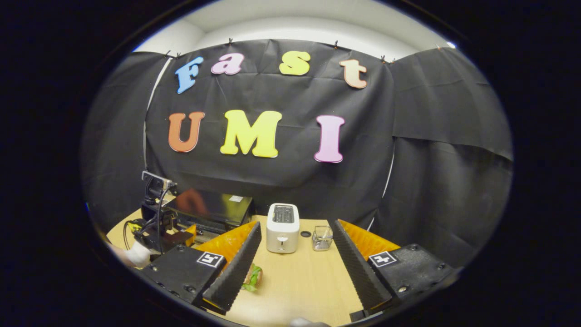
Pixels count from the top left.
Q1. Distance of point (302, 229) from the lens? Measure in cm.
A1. 63.8 cm

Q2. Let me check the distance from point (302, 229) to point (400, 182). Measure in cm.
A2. 63.7 cm

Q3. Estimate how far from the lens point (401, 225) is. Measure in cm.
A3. 58.6 cm

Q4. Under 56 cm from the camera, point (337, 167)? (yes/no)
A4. no

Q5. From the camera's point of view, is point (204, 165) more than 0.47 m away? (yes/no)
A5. yes

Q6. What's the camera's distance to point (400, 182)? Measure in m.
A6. 0.682 m

